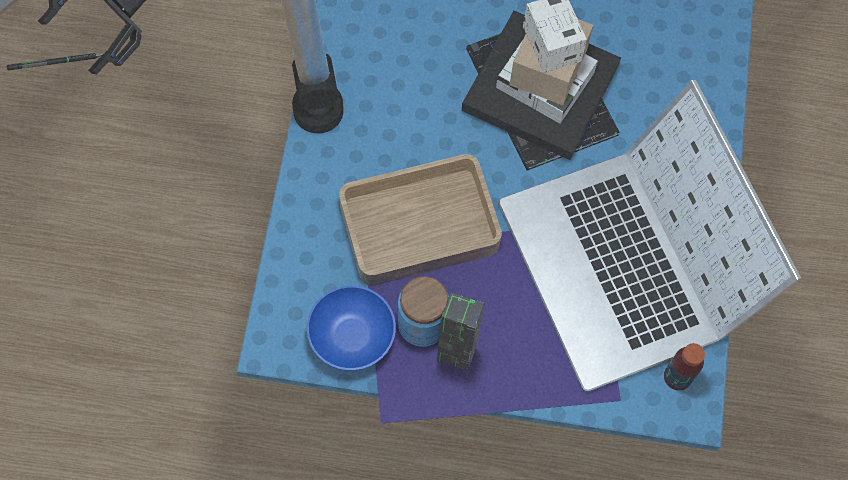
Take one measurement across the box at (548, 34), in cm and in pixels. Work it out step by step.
Actual size ~ 7.9 cm
Edge pixels: (530, 43), (578, 21)
Size in the image = sqrt((578 - 530)**2 + (43 - 21)**2) = 53 px
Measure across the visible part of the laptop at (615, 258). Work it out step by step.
Actual size ~ 35.2 cm
Edge pixels: (540, 298), (751, 186)
Size in the image = sqrt((751 - 540)**2 + (298 - 186)**2) = 239 px
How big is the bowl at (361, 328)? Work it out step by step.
Actual size ~ 12.9 cm
Edge pixels: (307, 328), (395, 328)
Size in the image = 395 - 307 = 88 px
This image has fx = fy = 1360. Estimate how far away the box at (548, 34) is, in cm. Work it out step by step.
Distance = focal length * actual size / size in the image = 1360 * 7.9 / 53 = 202.7 cm
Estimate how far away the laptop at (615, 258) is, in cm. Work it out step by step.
Distance = focal length * actual size / size in the image = 1360 * 35.2 / 239 = 200.3 cm
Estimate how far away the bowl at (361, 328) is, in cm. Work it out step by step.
Distance = focal length * actual size / size in the image = 1360 * 12.9 / 88 = 199.4 cm
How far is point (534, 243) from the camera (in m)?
2.06
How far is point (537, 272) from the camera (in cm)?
204.4
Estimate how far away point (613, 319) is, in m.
2.02
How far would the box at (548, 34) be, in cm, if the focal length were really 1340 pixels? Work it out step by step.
Distance = focal length * actual size / size in the image = 1340 * 7.9 / 53 = 199.7 cm
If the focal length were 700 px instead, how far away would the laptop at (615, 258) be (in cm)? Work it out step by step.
Distance = focal length * actual size / size in the image = 700 * 35.2 / 239 = 103.1 cm
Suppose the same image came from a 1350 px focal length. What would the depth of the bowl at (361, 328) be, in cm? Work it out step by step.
Distance = focal length * actual size / size in the image = 1350 * 12.9 / 88 = 197.9 cm
